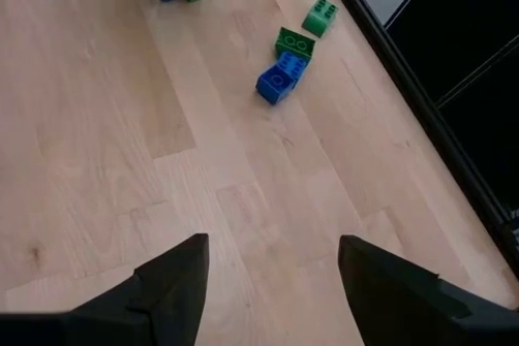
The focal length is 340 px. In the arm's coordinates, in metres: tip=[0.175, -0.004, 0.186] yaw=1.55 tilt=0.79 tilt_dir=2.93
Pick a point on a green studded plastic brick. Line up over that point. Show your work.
Green studded plastic brick: at (294, 42)
Spot straight below the gripper: (215, 302)
Error right in the image ≈ 0.085 m
Error up in the image ≈ 0.308 m
Image right, in the arm's axes = (cos(yaw), sin(yaw)) = (cos(1.55), sin(1.55)) = (0.021, 1.000)
Image up, in the arm's axes = (-sin(yaw), cos(yaw)) = (-1.000, 0.021)
Move = error right × image right + error up × image up = 0.085 × (0.021, 1.000) + 0.308 × (-1.000, 0.021) = (-0.306, 0.091) m
New position = tip + move = (0.175, -0.004) + (-0.306, 0.091) = (-0.131, 0.087) m
Distance to move = √((-0.306)² + 0.091²) = 0.319 m
Lined up to begin with (within 0.02 m)? 0.319 ≥ 0.02, so no
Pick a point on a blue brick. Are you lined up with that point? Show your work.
Blue brick: at (292, 63)
Spot straight below the gripper: (215, 302)
Error right in the image ≈ 0.080 m
Error up in the image ≈ 0.274 m
Image right, in the arm's axes = (cos(yaw), sin(yaw)) = (cos(1.55), sin(1.55)) = (0.021, 1.000)
Image up, in the arm's axes = (-sin(yaw), cos(yaw)) = (-1.000, 0.021)
Move = error right × image right + error up × image up = 0.080 × (0.021, 1.000) + 0.274 × (-1.000, 0.021) = (-0.272, 0.086) m
New position = tip + move = (0.175, -0.004) + (-0.272, 0.086) = (-0.097, 0.082) m
Distance to move = √((-0.272)² + 0.086²) = 0.285 m
Lined up (within 0.02 m)? 0.285 ≥ 0.02, so no
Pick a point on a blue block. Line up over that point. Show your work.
Blue block: at (276, 83)
Spot straight below the gripper: (215, 302)
Error right in the image ≈ 0.059 m
Error up in the image ≈ 0.238 m
Image right, in the arm's axes = (cos(yaw), sin(yaw)) = (cos(1.55), sin(1.55)) = (0.021, 1.000)
Image up, in the arm's axes = (-sin(yaw), cos(yaw)) = (-1.000, 0.021)
Move = error right × image right + error up × image up = 0.059 × (0.021, 1.000) + 0.238 × (-1.000, 0.021) = (-0.237, 0.064) m
New position = tip + move = (0.175, -0.004) + (-0.237, 0.064) = (-0.062, 0.060) m
Distance to move = √((-0.237)² + 0.064²) = 0.245 m
Lined up to begin with (within 0.02 m)? 0.245 ≥ 0.02, so no
